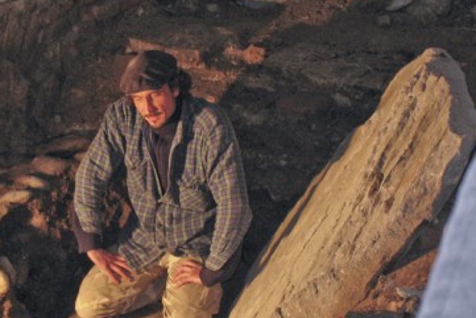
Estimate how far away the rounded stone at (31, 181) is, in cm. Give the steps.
Edges: (13, 180), (49, 186)
Actual size ≈ 23.6 cm
Size in the image = √((49 - 13)² + (186 - 180)²) = 36 px
Focal length ≈ 760 px
Depth = focal length · actual size / size in the image = 760 · 23.6 / 36 = 498.2 cm
